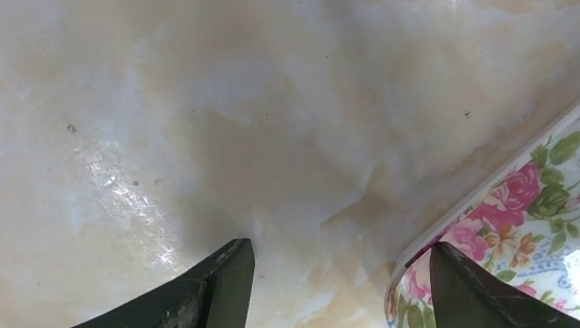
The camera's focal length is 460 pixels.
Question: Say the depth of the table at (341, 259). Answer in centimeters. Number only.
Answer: 15.6

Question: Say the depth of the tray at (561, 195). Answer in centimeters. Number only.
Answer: 15.0

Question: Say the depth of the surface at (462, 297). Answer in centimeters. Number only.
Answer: 10.3

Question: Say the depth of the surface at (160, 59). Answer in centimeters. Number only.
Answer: 13.2

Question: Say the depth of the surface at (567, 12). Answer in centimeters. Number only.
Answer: 13.2

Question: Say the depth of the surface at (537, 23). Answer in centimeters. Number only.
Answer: 13.3

